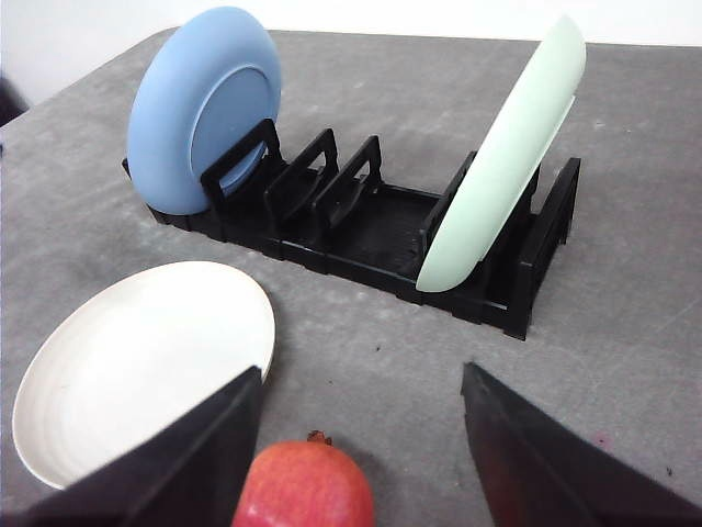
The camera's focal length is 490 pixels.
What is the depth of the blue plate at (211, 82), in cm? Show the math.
Physical span ≈ 17.8 cm
Edge pixels: (137, 189), (261, 27)
Span in the image = sqrt((261 - 137)^2 + (189 - 27)^2) = 204 px
Depth = focal length * physical span / span in the image = 490 * 17.8 / 204 = 42.8 cm
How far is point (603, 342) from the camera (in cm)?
34.9
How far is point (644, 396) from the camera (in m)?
0.318
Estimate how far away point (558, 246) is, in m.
0.416
